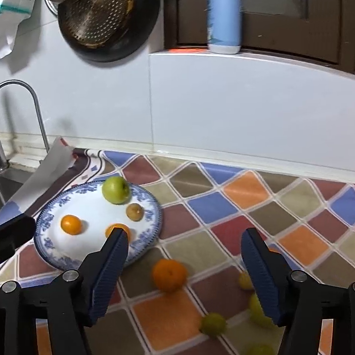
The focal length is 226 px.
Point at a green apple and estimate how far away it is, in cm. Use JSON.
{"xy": [115, 189], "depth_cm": 36.9}
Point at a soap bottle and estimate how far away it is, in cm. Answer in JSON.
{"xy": [223, 11], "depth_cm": 30.5}
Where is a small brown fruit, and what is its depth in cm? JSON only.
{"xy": [135, 212], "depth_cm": 34.7}
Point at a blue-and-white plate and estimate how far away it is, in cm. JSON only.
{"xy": [50, 241], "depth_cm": 29.6}
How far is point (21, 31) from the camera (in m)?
0.39
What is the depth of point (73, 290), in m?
0.07
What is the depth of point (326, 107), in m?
0.34
